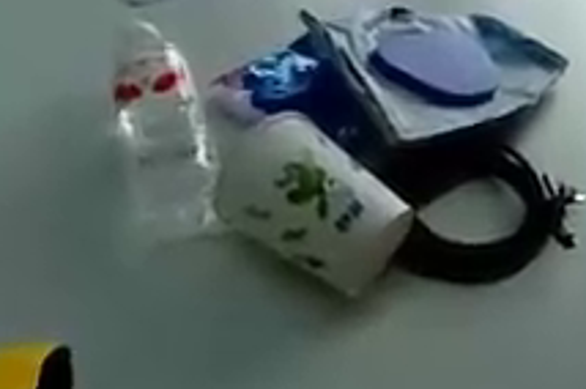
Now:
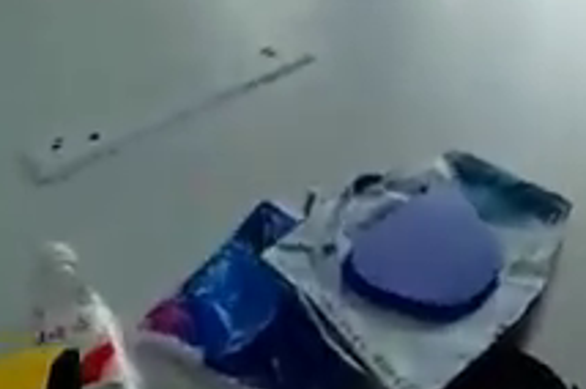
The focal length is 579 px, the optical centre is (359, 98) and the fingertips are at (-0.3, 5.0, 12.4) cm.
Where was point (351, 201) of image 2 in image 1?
[386, 21]
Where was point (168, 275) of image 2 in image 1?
[234, 59]
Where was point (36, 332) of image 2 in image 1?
[116, 89]
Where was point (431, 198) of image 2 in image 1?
[450, 34]
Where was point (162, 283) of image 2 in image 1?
[228, 63]
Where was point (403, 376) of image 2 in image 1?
[403, 122]
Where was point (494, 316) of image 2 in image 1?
[485, 111]
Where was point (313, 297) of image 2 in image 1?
[343, 57]
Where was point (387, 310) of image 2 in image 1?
[399, 86]
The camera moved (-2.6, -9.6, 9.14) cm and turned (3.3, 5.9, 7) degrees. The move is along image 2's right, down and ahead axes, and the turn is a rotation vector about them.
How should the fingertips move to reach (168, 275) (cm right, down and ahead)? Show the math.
In image 1: (234, 59)
Lens distortion: too large to triangulate
Depth by eye ~ 33.8 cm
Right of the camera ~ -12.0 cm
Down from the camera ~ 11.1 cm
From the fingertips = (right, down, depth) - fingertips = (-12.0, 11.1, 33.8) - (-0.3, 5.0, 12.4) = (-11.7, 6.1, 21.4) cm
Is that point where the fingertips would close? no
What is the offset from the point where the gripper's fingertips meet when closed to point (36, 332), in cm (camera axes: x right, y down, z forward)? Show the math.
In image 1: (116, 89)
Lens distortion: too large to triangulate
Depth by eye ~ 23.6 cm
Right of the camera ~ -15.9 cm
Down from the camera ~ 11.5 cm
From the fingertips = (right, down, depth) - fingertips = (-15.9, 11.5, 23.6) - (-0.3, 5.0, 12.4) = (-15.6, 6.5, 11.2) cm
Is that point where the fingertips would close? no
